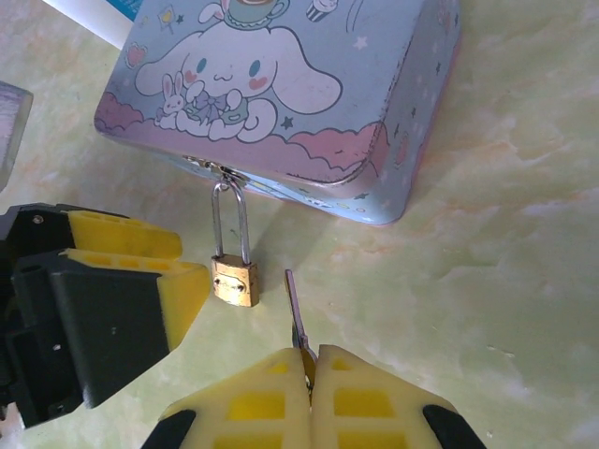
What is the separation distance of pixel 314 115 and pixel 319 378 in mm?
101

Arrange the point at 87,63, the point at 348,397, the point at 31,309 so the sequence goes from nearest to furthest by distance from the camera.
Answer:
the point at 348,397
the point at 31,309
the point at 87,63

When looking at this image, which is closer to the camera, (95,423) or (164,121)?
(164,121)

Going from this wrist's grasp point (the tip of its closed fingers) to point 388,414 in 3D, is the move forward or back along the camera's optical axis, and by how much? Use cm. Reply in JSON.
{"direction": "back", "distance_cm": 2.6}

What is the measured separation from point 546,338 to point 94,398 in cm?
18.6

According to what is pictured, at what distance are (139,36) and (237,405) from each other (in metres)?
0.219

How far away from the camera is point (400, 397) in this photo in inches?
2.63

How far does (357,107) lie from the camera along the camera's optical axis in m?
0.135

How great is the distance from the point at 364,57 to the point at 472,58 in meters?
0.094

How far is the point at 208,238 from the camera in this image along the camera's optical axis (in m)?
0.249

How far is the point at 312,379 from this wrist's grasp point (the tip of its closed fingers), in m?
0.018

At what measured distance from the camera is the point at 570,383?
0.146 m

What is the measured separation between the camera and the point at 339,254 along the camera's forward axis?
0.669 feet

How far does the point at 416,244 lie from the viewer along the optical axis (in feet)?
0.612

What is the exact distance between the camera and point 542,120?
0.571 ft

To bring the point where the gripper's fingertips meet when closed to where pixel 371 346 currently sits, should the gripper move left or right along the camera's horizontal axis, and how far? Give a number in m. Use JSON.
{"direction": "right", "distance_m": 0.033}

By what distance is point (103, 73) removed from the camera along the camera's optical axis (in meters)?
0.363

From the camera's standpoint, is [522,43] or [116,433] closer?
[522,43]

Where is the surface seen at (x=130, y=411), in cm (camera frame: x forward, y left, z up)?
(24.3, 11.6, -12.5)

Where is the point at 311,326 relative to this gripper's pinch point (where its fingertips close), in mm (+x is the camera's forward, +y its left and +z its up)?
(108, -3, -20)

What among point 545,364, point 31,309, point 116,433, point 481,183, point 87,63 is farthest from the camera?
point 87,63

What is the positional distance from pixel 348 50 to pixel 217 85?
6.5cm

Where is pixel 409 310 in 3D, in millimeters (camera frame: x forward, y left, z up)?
(180, -53, -42)

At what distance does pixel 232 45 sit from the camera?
17.4cm

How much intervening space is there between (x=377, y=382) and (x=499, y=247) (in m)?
0.126

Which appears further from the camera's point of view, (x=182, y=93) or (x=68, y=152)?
(x=68, y=152)

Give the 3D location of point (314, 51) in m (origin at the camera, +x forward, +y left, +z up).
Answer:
(0.150, -0.005, 0.072)
